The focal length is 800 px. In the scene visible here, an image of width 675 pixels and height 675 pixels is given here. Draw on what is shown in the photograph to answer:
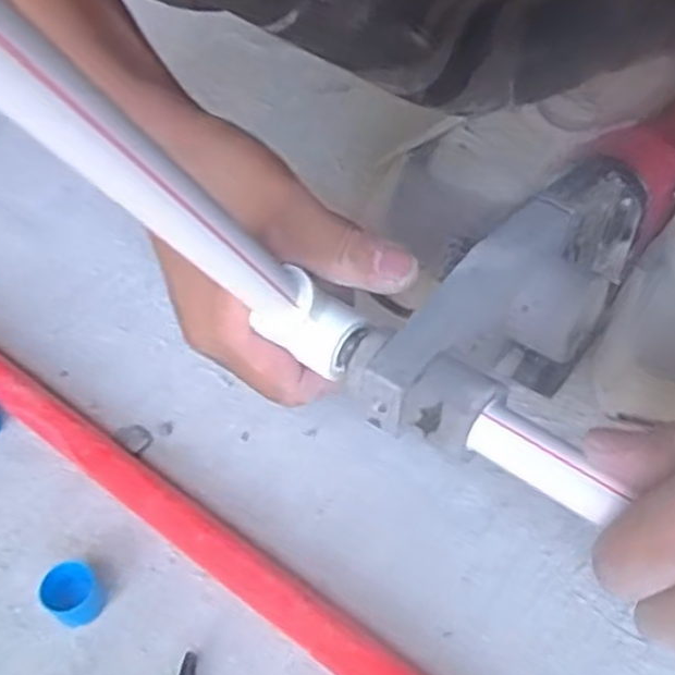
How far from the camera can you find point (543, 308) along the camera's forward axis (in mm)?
334

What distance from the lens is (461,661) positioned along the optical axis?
1.058 ft

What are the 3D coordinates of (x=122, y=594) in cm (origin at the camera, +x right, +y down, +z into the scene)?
(-9.7, 11.6, 35.3)

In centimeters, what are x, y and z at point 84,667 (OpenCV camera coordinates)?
(-10.8, 14.1, 33.4)

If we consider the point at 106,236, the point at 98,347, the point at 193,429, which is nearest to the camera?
the point at 193,429

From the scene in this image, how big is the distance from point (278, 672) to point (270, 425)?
12.6 cm

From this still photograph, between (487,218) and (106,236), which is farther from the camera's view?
(106,236)

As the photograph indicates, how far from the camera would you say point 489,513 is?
367 millimetres

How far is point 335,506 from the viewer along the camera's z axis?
378mm

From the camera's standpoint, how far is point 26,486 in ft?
1.31

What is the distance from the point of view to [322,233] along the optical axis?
0.32 m

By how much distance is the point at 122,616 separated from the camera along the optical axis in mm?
347

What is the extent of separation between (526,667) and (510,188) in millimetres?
238

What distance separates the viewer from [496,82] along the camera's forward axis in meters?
0.34

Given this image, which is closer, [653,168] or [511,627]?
[511,627]

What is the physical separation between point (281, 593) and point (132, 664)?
0.236ft

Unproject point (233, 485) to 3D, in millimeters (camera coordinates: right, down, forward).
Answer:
(-51, 73, 388)

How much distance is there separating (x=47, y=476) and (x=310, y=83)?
1.186 ft

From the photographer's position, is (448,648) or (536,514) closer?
(448,648)

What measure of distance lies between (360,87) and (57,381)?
318 mm

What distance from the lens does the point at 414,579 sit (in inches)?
13.80

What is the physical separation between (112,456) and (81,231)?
7.68 inches

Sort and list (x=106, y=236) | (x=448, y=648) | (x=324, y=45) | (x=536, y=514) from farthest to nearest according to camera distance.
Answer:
(x=106, y=236)
(x=536, y=514)
(x=448, y=648)
(x=324, y=45)
